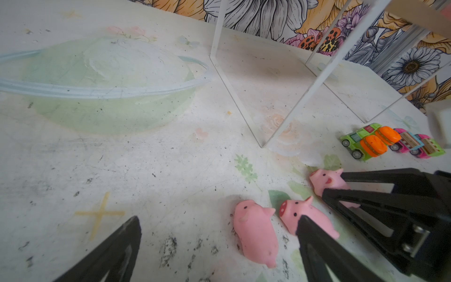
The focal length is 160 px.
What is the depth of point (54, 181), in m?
0.127
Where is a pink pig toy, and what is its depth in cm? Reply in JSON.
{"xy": [252, 225], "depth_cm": 12.8}
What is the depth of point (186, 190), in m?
0.152
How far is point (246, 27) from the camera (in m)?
0.465
